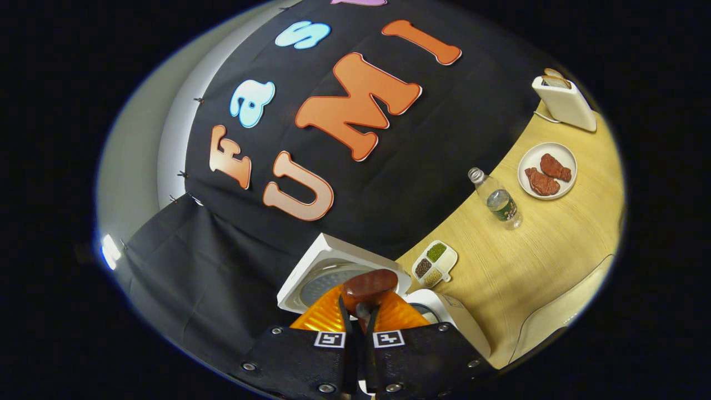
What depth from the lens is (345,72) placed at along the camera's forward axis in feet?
1.489

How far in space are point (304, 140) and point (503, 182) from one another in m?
0.724

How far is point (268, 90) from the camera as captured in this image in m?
0.505

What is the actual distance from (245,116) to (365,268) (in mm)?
791

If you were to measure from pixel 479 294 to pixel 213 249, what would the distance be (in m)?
1.113

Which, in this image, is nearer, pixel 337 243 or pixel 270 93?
pixel 337 243

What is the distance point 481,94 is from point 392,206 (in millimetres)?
642

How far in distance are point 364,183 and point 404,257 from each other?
1.315 feet

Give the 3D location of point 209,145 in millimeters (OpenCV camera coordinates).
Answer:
(-774, -347, 650)

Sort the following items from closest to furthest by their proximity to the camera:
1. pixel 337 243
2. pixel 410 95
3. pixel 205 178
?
pixel 337 243, pixel 410 95, pixel 205 178

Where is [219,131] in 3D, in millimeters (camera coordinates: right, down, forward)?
(-676, -401, 611)

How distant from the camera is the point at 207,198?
82.0 centimetres

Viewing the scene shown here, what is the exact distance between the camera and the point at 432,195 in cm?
66.6

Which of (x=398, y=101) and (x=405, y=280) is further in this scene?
(x=398, y=101)

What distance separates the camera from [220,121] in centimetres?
58.2

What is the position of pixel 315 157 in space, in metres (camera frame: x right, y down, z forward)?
(-0.154, -0.195, 0.637)

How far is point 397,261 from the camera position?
29.37 inches

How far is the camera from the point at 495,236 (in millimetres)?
381

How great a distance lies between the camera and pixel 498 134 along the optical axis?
487mm

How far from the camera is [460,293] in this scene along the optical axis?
14.53 inches

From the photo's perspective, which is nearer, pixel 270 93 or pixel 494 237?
pixel 494 237

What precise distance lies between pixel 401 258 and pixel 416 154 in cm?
50.0

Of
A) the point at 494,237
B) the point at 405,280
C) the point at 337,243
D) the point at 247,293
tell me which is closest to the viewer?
the point at 337,243
